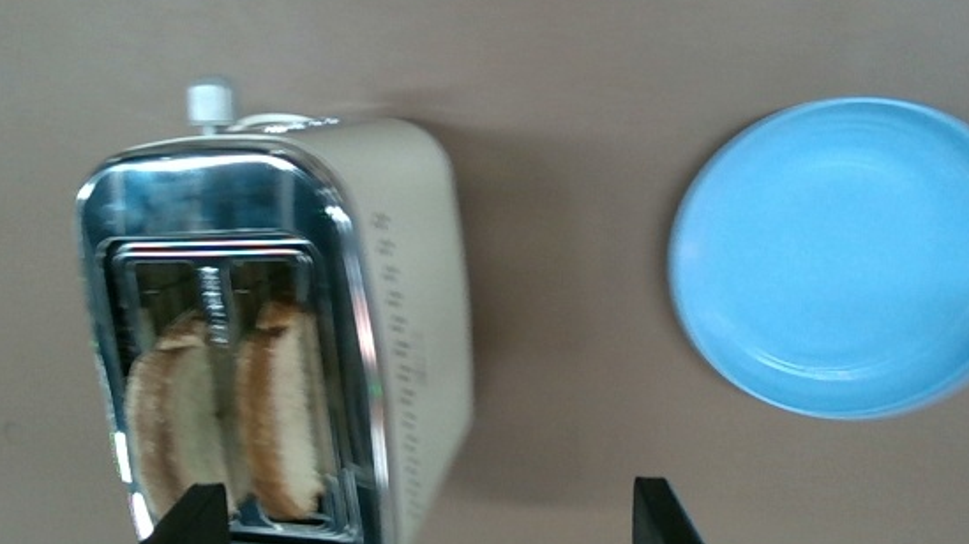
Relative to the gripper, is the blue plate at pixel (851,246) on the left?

Nope.

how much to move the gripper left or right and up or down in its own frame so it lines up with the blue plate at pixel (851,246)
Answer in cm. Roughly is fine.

24 centimetres right and 3 centimetres up.

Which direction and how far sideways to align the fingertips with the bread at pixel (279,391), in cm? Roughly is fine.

8 centimetres left.

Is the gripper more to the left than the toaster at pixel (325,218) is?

Nope.

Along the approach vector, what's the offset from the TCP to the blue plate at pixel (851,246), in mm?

About 257 millimetres.

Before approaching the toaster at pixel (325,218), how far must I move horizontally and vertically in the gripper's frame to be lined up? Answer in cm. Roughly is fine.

6 centimetres left and 6 centimetres up.

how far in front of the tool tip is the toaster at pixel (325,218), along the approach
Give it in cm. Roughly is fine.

About 14 centimetres.

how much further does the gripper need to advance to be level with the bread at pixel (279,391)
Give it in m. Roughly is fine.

About 0.13 metres.

